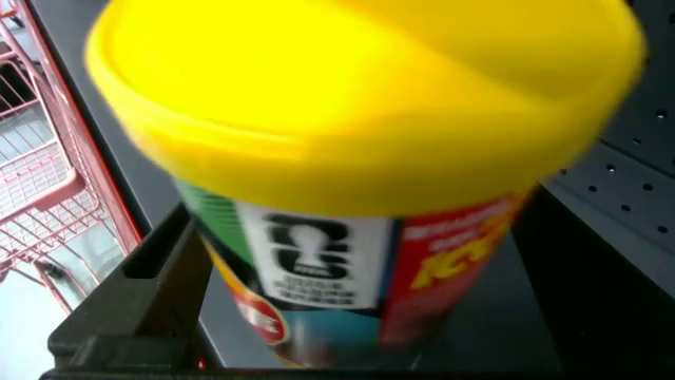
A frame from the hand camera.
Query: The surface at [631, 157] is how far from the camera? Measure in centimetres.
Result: 24.5 cm, roughly.
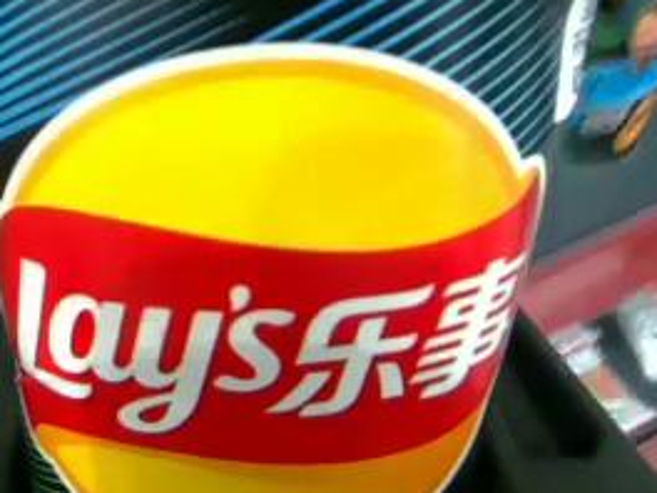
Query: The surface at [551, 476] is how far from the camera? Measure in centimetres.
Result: 7.9 cm, roughly.
